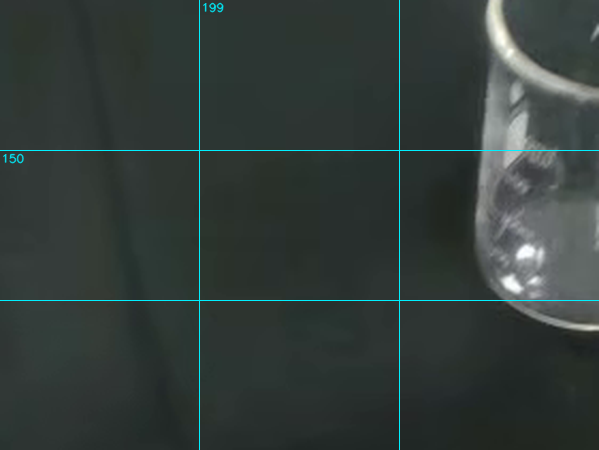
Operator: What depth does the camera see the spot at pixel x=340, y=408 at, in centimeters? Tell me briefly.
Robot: Looks like 39.0 cm.
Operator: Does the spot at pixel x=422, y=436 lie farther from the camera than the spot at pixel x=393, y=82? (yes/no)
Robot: no
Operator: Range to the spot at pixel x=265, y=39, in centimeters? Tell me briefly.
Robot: Roughly 48.2 cm from the viewpoint.
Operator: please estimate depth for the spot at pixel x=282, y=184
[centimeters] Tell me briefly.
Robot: Its depth is about 44.1 cm.
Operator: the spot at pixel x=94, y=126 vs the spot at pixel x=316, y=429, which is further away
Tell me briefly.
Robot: It's the spot at pixel x=94, y=126.
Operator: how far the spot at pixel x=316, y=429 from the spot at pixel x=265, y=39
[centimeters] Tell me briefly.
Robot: Best guess: 16.2 cm.
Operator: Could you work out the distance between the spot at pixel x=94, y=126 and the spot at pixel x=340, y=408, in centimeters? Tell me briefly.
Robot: About 14.1 cm apart.
